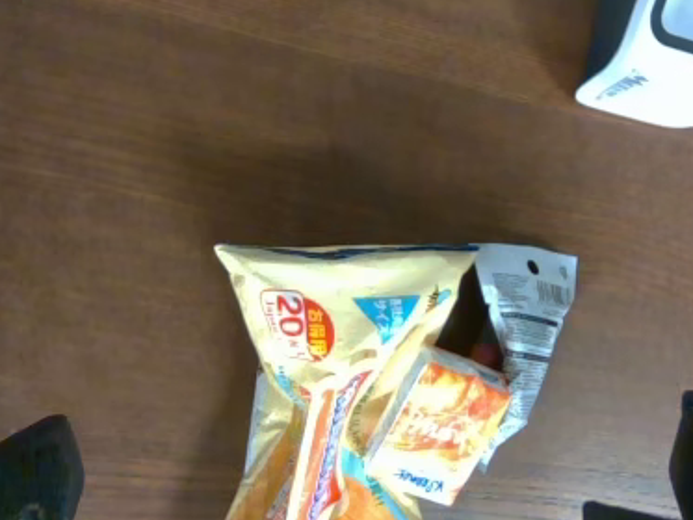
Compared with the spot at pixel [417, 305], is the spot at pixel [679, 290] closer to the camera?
nope
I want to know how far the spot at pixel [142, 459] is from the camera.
roughly 0.342 m
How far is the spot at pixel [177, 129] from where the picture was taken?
roughly 0.335 m
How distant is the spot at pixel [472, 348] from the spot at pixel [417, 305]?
roughly 0.084 m
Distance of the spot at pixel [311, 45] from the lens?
roughly 0.344 m
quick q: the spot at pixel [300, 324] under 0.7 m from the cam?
yep
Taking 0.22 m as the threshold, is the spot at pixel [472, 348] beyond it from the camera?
yep
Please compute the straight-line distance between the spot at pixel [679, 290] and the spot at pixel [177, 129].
roughly 0.331 m
